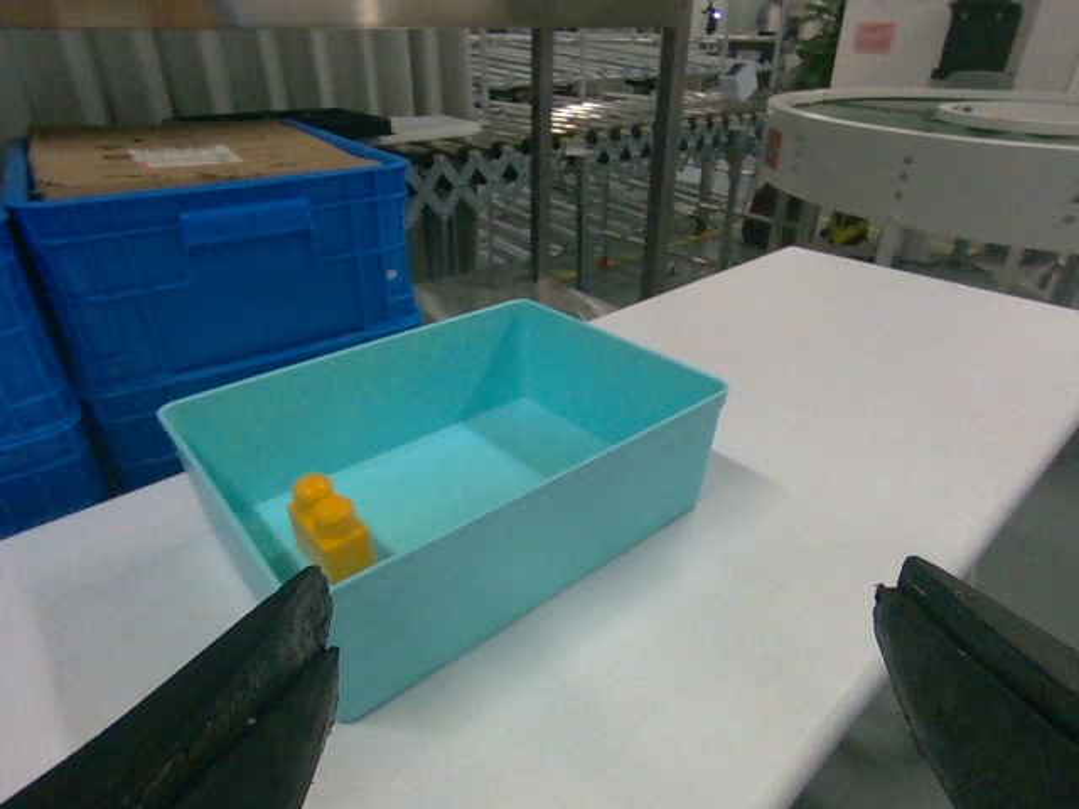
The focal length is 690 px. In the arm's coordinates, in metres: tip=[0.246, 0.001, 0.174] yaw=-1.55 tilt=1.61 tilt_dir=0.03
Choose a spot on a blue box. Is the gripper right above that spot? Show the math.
Blue box: at (557, 525)
Going straight down, the gripper lands: below the picture
Offset right in the picture ≈ -0.007 m
Offset up in the picture ≈ 0.242 m
Picture right, in the arm's axes = (cos(yaw), sin(yaw)) = (cos(-1.55), sin(-1.55)) = (0.021, -1.000)
Picture up, in the arm's axes = (-sin(yaw), cos(yaw)) = (1.000, 0.021)
Move = offset right × picture right + offset up × picture up = -0.007 × (0.021, -1.000) + 0.242 × (1.000, 0.021) = (0.242, 0.012) m
New position = tip + move = (0.246, 0.001) + (0.242, 0.012) = (0.488, 0.013) m
Length of the move = √(0.242² + 0.012²) = 0.242 m
Lined up (within 0.02 m)? 0.242 ≥ 0.02, so no
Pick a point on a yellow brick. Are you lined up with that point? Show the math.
Yellow brick: at (331, 528)
Going straight down, the gripper lands: below the picture
Offset right in the picture ≈ -0.144 m
Offset up in the picture ≈ 0.258 m
Picture right, in the arm's axes = (cos(yaw), sin(yaw)) = (cos(-1.55), sin(-1.55)) = (0.021, -1.000)
Picture up, in the arm's axes = (-sin(yaw), cos(yaw)) = (1.000, 0.021)
Move = offset right × picture right + offset up × picture up = -0.144 × (0.021, -1.000) + 0.258 × (1.000, 0.021) = (0.255, 0.149) m
New position = tip + move = (0.246, 0.001) + (0.255, 0.149) = (0.501, 0.150) m
Length of the move = √(0.255² + 0.149²) = 0.295 m
Lined up (within 0.02 m)? 0.295 ≥ 0.02, so no
